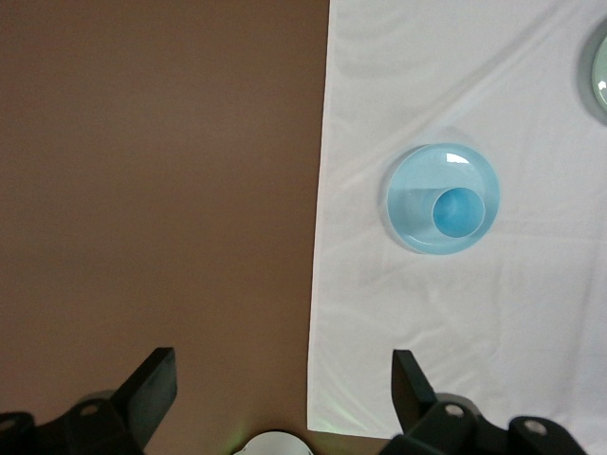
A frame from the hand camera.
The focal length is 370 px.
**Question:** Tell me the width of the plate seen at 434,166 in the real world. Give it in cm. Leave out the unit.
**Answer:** 18.7

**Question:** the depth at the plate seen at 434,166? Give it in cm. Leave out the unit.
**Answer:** 59.9

